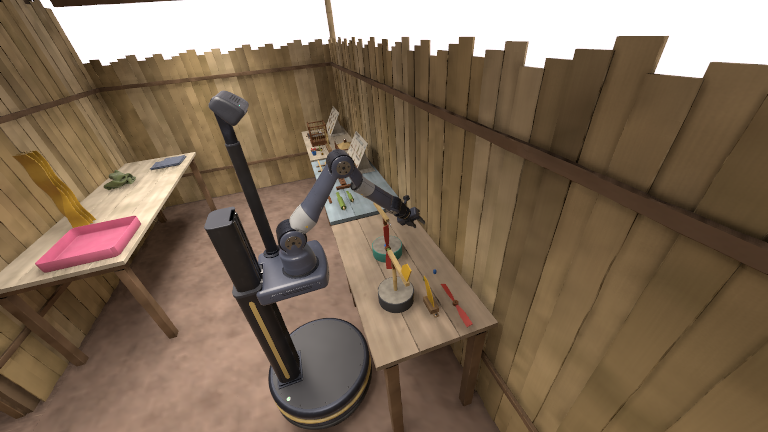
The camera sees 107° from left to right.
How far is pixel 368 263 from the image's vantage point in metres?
1.579

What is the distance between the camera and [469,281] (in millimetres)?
1441

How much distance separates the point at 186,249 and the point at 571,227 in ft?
11.573

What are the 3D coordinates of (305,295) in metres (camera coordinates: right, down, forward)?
(-0.667, 0.675, 2.419)

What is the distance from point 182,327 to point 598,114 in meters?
2.835

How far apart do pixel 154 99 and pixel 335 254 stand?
2.819 metres

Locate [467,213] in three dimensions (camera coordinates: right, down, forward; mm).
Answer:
(385, -12, 1313)

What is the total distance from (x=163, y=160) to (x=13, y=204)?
1288 millimetres

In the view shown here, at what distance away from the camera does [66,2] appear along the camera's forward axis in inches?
106.37

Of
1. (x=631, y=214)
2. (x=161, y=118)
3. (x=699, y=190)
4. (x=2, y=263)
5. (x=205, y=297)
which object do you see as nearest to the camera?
(x=699, y=190)

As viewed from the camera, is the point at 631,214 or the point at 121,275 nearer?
the point at 631,214

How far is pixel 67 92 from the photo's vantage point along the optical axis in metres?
2.658

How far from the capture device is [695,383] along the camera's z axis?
1.941ft

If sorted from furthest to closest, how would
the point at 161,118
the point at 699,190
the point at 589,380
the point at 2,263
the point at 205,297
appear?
the point at 161,118 > the point at 205,297 > the point at 2,263 > the point at 589,380 > the point at 699,190

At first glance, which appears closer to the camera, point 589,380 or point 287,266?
point 589,380

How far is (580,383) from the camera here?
0.896 m

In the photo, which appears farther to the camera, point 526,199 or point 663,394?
point 526,199

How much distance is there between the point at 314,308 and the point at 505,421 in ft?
4.866

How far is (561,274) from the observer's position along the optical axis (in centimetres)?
86.5

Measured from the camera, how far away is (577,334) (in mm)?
859

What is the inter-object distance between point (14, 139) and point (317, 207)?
103.05 inches

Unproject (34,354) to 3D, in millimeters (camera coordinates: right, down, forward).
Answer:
(-2251, 892, 1834)

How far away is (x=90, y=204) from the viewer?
2.402 meters
